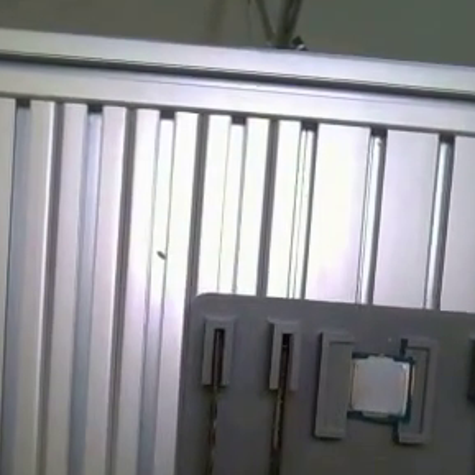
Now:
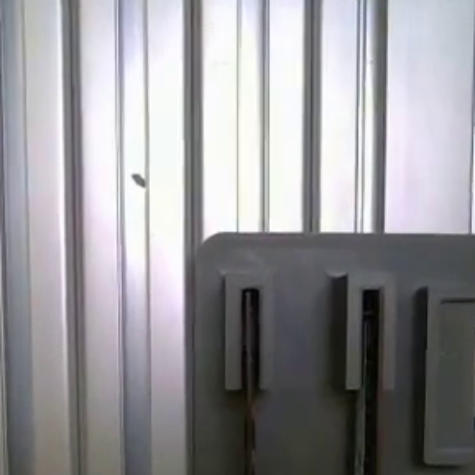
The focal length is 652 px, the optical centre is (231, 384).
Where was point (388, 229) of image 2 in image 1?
[307, 296]
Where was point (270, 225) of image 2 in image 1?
[237, 289]
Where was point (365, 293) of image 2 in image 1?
[284, 335]
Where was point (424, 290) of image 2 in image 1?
[321, 334]
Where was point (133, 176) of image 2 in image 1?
[158, 253]
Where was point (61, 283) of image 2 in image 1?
[110, 314]
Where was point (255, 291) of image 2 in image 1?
[222, 331]
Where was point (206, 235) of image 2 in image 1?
[198, 293]
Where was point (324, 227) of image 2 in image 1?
[268, 293]
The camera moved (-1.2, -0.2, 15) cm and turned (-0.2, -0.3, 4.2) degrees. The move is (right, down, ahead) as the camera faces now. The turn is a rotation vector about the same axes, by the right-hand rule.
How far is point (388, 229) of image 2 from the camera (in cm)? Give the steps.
Match in image 1: (307, 296)
Lens distortion: small
Without the rotation = (307, 296) rotated by (0.2, 0.3, -4.2) degrees = (304, 288)
Shift in x = 304 - 388 = -84 px
Pixels from centre = 304 - 231 = 73 px
Depth = (focal length · move right - pixels from centre · move ahead) / shift = (652 · (-1.2) - 73 · 15) / (-84) = (-782.4 - 1095) / (-84) = -1877.4 / (-84) = 22.4 cm
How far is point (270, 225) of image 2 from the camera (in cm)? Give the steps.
Match in image 1: (237, 289)
Lens distortion: small
Without the rotation = (237, 289) rotated by (0.2, 0.3, -4.2) degrees = (233, 286)
Shift in y = 286 - 225 = 61 px
Pixels from centre = 286 - 384 = -98 px
Depth = (focal length · move down - pixels from centre · move ahead) / shift = (652 · (-0.2) - (-98) · 15) / 61 = (-130.4 - (-1470)) / 61 = 1339.6 / 61 = 22.0 cm
